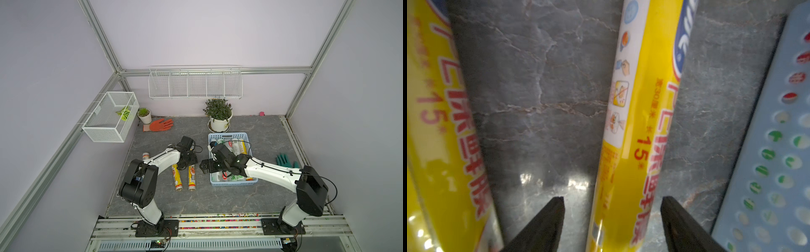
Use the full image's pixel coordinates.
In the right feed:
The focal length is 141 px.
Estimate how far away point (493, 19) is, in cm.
8.3
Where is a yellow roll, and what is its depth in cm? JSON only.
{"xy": [635, 131], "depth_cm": 7.3}
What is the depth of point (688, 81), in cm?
11.6
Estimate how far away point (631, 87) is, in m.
0.07
